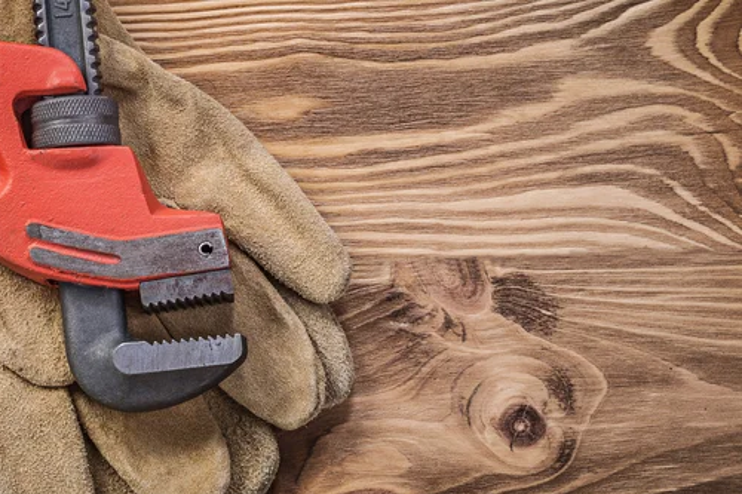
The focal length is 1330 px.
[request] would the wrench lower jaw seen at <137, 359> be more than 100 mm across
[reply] No
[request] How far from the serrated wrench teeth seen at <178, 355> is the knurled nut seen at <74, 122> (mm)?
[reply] About 96 mm
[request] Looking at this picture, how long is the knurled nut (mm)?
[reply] About 33 mm
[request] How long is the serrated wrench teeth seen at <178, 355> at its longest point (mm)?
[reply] About 49 mm
